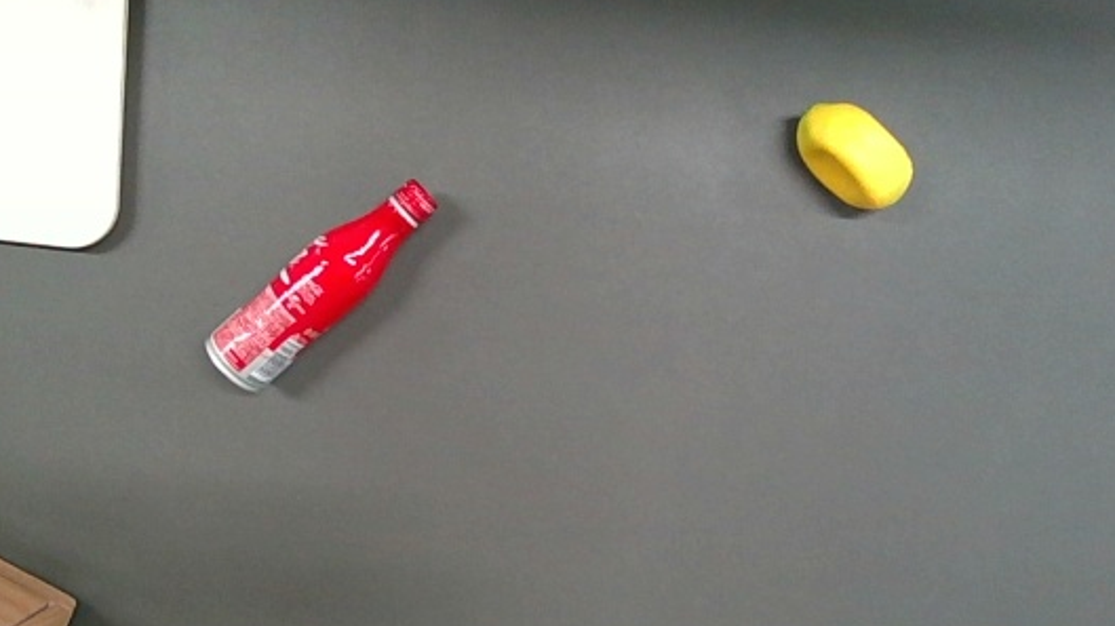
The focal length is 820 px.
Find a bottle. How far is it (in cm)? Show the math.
Location: (334, 275)
Opposite edges: (223, 374), (426, 190)
Apparent size = √((426 - 223)² + (374 - 190)²) = 274 px
Actual size ≈ 19.6 cm
Distance from the camera = focal length · actual size / apparent size = 820 · 19.6 / 274 = 58.7 cm
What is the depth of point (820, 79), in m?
0.561
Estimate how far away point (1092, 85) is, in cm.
55.4
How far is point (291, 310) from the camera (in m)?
0.559
